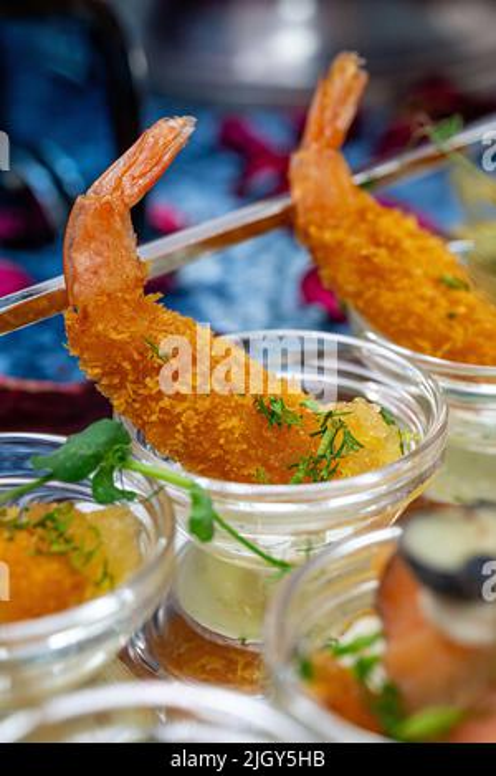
Give me the depth of the shrimp tail at pixel [113, 217]. Tell me briefly.
The shrimp tail at pixel [113, 217] has a depth from the camera of 35.9 cm.

What's the end-to-end length of the shrimp tail at pixel [113, 217]? Tell me briefly.
From one end to the other, the shrimp tail at pixel [113, 217] is roughly 4.2 cm.

Give me the range from the camera to the fried breaded shrimp at pixel [144, 326]. Tell me briefly.
The fried breaded shrimp at pixel [144, 326] sits 36.3 cm from the camera.

need width of the fried breaded shrimp at pixel [144, 326]
Tell me briefly.
To fit around the fried breaded shrimp at pixel [144, 326], the fingers should spread 2.3 cm.

Figure out the length of the glass jar at pixel [303, 510]. Tell me briefly.
The span of the glass jar at pixel [303, 510] along its longest direction is 7.9 cm.

Check the length of the glass jar rim at pixel [346, 482]. Tell me briefly.
The maximum extent of the glass jar rim at pixel [346, 482] is roughly 5.6 cm.

